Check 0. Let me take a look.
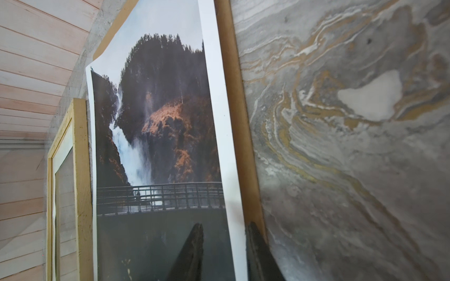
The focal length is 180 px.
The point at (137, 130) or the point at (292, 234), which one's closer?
point at (292, 234)

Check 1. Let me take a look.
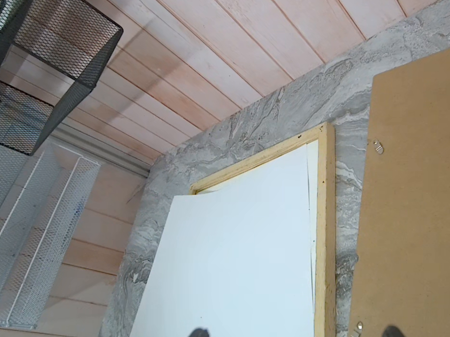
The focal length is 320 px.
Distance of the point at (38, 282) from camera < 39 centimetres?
Nope

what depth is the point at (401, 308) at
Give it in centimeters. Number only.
27

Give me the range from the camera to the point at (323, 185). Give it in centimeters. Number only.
39

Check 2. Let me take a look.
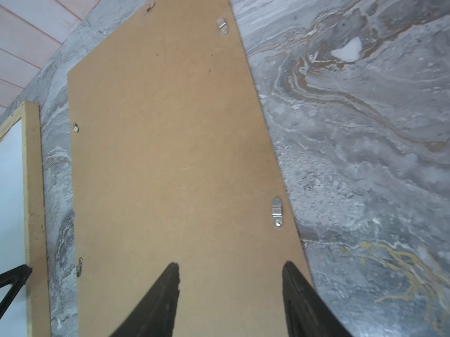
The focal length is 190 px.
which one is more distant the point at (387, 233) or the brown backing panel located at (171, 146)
brown backing panel located at (171, 146)

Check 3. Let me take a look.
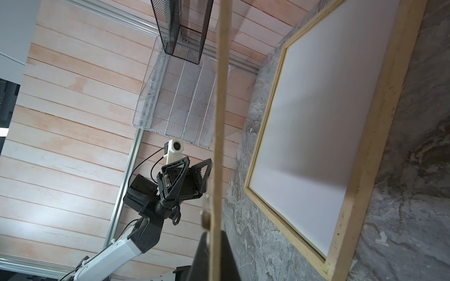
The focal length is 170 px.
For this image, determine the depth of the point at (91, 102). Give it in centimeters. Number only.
71

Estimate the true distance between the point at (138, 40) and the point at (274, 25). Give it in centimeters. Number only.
56

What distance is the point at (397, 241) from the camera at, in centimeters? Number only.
19

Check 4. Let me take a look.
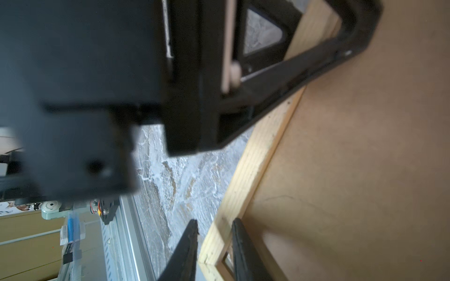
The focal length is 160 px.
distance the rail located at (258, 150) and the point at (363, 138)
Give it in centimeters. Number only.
5

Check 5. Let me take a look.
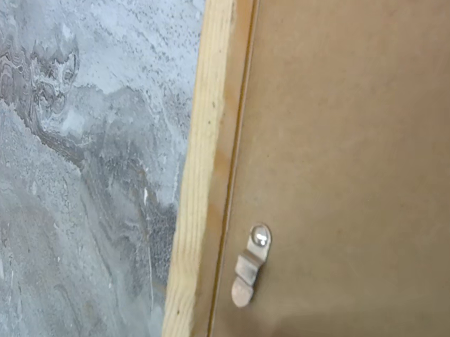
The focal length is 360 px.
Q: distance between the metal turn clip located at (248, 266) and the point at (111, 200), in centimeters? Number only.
11

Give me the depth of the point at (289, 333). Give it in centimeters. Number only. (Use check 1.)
37

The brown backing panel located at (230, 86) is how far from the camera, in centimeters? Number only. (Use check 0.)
12

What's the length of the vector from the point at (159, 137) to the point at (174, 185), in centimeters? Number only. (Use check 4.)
7

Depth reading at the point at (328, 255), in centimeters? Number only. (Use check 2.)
14

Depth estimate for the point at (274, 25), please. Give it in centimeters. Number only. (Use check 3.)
57

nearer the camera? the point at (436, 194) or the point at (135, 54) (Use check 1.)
point at (436, 194)

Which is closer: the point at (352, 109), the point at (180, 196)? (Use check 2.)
point at (352, 109)

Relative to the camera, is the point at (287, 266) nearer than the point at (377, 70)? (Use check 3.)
Nope

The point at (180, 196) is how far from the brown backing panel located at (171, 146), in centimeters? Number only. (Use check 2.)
6

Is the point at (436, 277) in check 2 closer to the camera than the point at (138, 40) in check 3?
Yep

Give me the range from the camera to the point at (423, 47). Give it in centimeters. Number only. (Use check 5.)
7

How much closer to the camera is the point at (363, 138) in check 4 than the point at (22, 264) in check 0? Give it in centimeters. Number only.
60

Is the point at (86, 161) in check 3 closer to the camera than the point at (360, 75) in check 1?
Nope

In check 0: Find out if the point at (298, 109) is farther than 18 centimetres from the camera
Nope

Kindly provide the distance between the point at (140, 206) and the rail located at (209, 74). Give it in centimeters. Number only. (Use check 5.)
8

